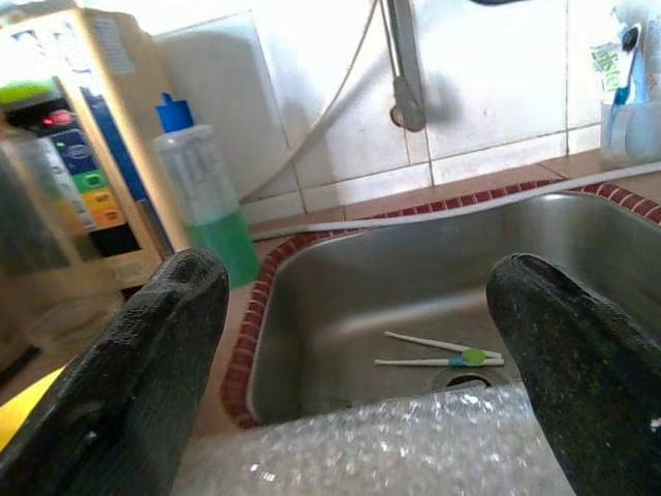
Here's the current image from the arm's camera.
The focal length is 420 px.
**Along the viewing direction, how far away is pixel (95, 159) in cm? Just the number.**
40.3

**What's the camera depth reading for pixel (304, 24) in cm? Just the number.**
51.7

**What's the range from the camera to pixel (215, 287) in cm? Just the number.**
9.0

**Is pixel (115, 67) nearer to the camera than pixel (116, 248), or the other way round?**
pixel (115, 67)

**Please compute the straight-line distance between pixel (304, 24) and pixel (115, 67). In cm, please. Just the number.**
24.3

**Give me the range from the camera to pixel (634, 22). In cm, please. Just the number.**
41.5

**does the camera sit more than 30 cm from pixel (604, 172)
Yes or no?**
Yes.

